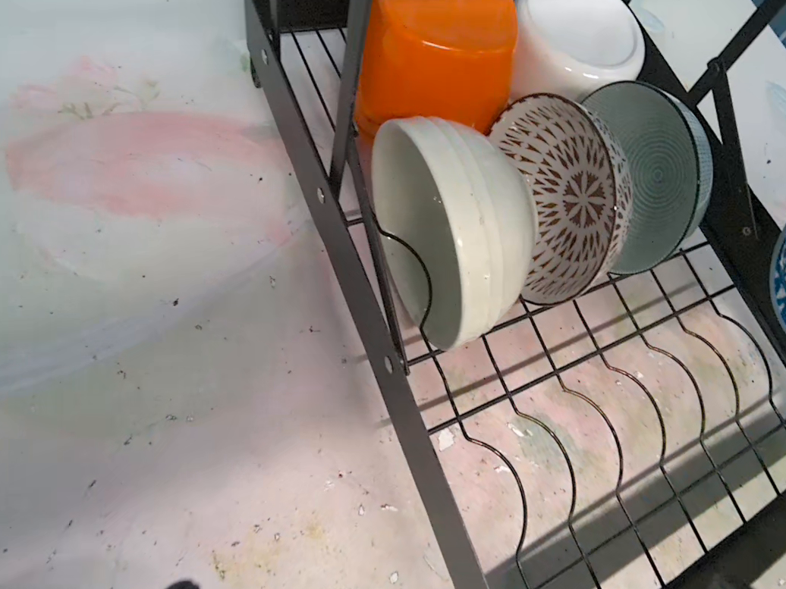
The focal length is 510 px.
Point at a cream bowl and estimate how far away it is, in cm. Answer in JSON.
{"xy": [451, 195], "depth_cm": 21.6}
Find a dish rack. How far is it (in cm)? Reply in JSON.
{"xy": [629, 444], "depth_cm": 32.6}
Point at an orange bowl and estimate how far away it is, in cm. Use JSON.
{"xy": [441, 18], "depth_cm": 28.0}
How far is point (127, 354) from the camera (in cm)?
27.1
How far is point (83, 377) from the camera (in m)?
0.262
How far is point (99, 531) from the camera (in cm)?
23.9
